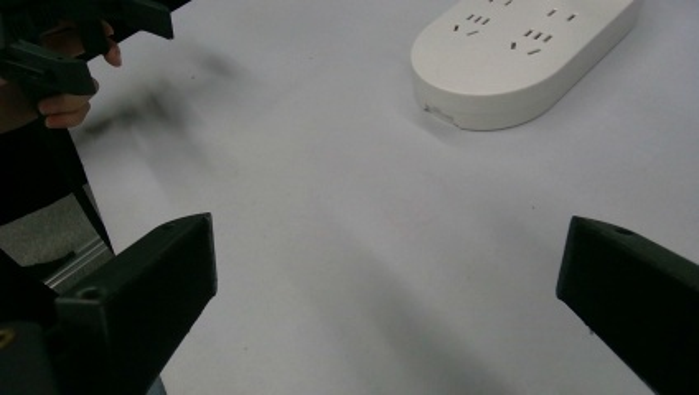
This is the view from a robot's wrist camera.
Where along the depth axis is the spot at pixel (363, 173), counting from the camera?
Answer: approximately 23.5 centimetres
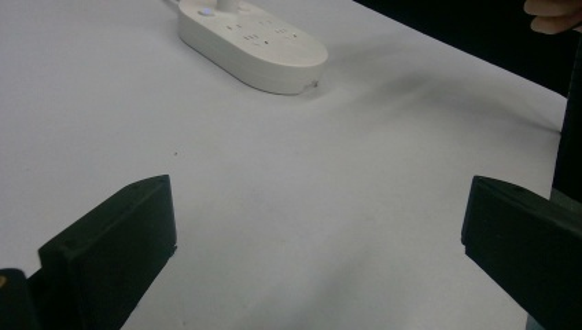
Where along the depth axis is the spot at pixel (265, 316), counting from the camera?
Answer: approximately 13.8 centimetres
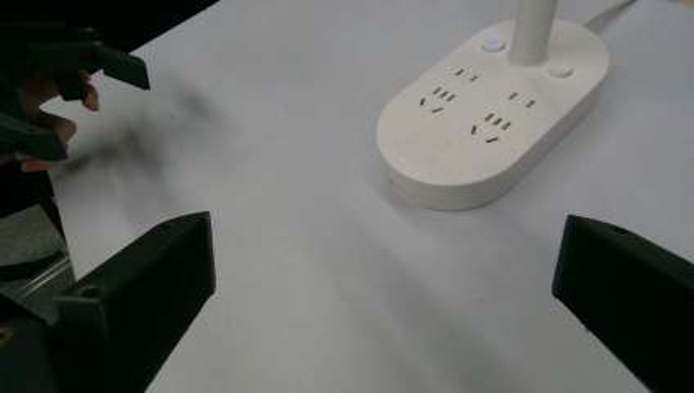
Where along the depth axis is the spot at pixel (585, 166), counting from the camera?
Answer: approximately 22.5 centimetres
